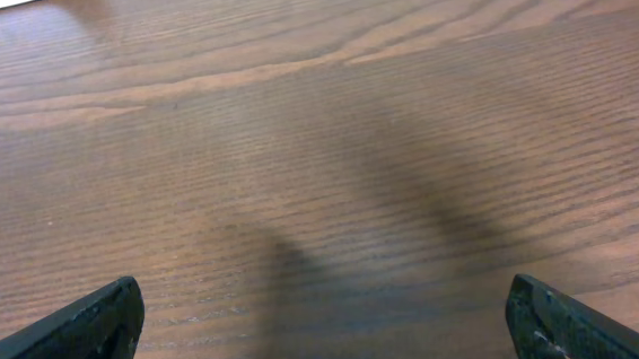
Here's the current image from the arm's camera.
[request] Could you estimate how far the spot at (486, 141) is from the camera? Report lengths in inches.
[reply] approximately 7.8 inches
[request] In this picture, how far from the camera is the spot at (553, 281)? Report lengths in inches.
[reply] approximately 6.1 inches
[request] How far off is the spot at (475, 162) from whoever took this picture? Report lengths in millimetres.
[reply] approximately 191 millimetres
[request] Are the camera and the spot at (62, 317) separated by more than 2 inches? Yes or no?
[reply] yes
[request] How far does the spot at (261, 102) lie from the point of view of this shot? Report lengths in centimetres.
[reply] approximately 23.7 centimetres
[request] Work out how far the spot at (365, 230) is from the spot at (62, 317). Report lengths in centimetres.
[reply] approximately 13.0 centimetres
